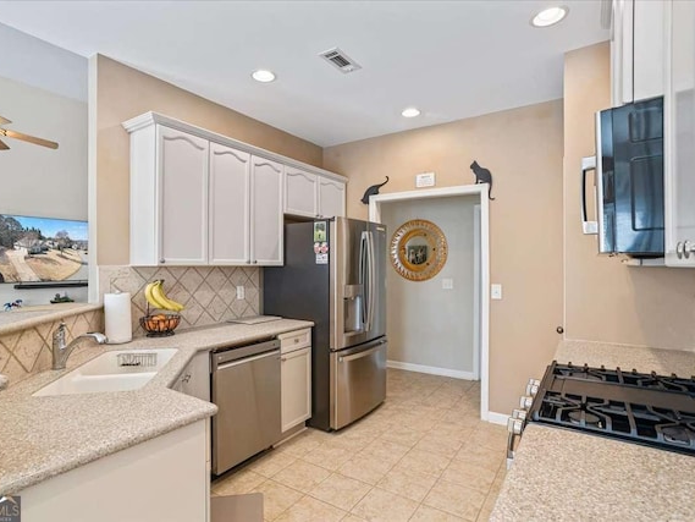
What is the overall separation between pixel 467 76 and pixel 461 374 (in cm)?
337

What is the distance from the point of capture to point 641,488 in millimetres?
813

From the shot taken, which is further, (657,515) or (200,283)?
(200,283)

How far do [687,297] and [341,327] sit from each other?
83.6 inches

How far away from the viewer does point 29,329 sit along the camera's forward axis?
5.24 feet

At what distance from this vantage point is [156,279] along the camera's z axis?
8.69 feet

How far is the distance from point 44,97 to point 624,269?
585cm

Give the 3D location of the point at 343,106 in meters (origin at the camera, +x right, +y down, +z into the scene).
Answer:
(-0.04, -1.33, 3.26)

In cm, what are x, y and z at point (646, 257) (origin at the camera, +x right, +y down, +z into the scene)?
(120, -1, 156)

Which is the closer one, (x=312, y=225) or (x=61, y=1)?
(x=61, y=1)

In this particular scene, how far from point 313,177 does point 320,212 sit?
344 millimetres

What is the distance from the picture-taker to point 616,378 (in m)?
1.59

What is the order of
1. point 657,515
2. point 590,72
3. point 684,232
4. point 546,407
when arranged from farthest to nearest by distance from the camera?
1. point 590,72
2. point 546,407
3. point 684,232
4. point 657,515

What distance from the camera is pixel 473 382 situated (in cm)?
449

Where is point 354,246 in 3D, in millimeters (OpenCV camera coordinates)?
(57, -122, 3165)

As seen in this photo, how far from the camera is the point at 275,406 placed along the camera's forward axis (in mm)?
2702

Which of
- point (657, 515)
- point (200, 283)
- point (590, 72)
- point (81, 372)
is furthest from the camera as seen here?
point (200, 283)

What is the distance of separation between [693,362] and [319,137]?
3481mm

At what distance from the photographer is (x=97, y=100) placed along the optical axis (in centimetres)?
234

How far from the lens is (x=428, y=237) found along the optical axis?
4.87 metres

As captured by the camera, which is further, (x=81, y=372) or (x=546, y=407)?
(x=81, y=372)

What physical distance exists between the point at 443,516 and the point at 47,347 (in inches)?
87.1

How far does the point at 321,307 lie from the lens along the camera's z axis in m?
3.09
